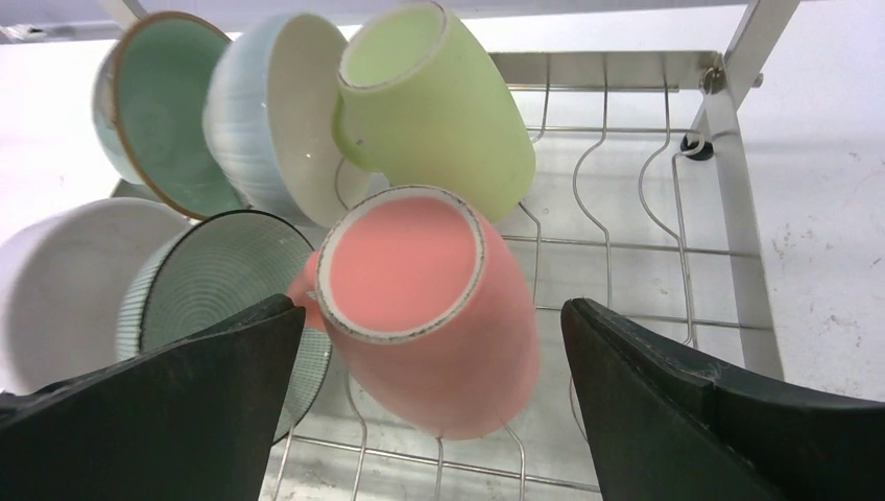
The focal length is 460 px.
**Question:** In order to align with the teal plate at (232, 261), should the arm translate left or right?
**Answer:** Left.

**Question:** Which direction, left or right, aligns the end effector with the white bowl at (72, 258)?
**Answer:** Left.

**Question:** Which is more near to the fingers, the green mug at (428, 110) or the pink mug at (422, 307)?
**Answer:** The pink mug.

